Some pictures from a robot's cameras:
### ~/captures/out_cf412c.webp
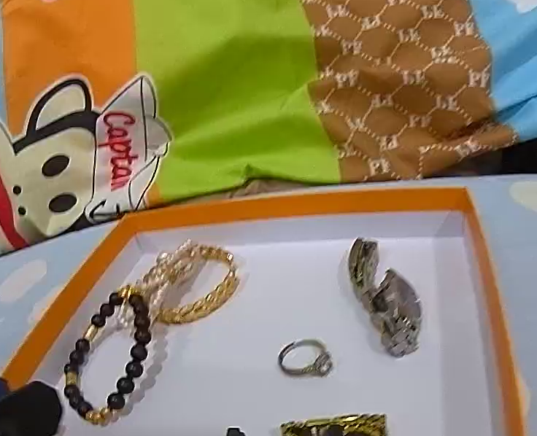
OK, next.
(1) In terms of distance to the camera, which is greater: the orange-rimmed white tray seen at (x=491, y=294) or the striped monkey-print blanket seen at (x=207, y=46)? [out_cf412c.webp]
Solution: the striped monkey-print blanket
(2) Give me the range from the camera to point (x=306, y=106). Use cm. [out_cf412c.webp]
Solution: 34.3 centimeters
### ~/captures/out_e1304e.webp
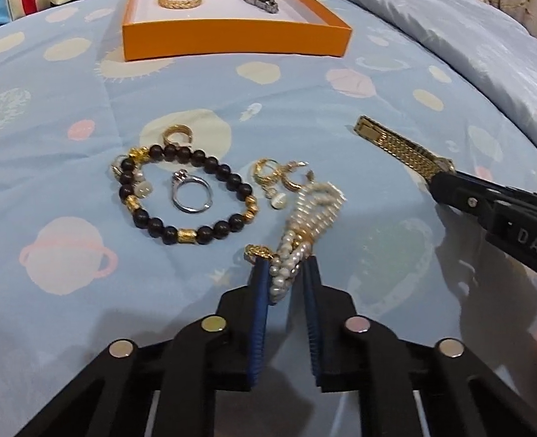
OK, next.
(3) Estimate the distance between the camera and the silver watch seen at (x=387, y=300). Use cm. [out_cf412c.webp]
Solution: 18.1 centimeters
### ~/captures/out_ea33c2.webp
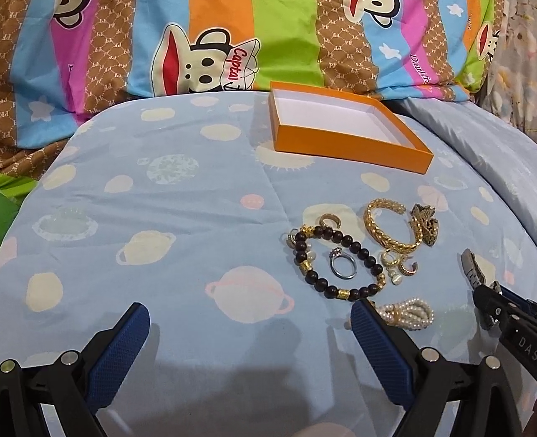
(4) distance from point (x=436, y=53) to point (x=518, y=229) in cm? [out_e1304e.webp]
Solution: 36.1 centimeters
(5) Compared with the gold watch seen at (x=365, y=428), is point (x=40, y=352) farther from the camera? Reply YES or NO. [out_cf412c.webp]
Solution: YES
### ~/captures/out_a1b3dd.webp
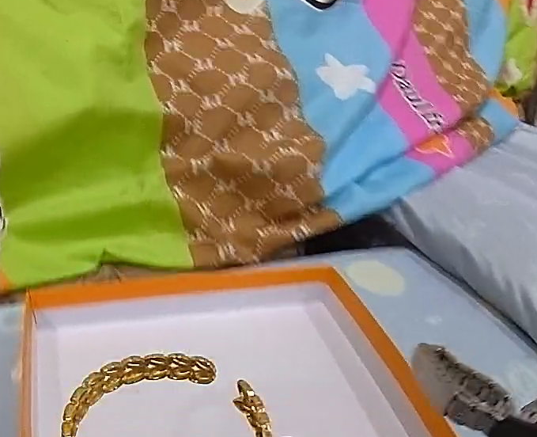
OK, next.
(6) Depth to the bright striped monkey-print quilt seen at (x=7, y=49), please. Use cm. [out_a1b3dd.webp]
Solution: 31.7 centimeters
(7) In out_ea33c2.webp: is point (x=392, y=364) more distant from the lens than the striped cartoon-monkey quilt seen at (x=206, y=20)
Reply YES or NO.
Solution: NO
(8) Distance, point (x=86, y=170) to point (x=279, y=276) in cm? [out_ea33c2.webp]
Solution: 22.8 centimeters
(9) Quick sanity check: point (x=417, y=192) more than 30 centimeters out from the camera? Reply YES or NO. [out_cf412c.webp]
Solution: NO
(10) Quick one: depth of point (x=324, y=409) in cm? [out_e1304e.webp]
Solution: 10.4 centimeters
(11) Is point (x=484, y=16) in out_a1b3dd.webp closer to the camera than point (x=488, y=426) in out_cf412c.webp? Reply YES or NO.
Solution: NO
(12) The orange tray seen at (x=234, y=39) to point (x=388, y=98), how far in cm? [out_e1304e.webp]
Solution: 14.0 centimeters
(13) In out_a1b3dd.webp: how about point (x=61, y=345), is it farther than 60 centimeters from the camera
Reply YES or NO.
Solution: NO
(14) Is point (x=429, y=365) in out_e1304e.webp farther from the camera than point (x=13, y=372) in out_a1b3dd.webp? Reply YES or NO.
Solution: NO
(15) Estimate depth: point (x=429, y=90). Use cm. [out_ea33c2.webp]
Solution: 52.9 centimeters
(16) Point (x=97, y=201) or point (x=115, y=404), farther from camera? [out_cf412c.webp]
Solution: point (x=97, y=201)
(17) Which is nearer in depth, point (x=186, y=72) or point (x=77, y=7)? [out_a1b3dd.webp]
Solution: point (x=77, y=7)
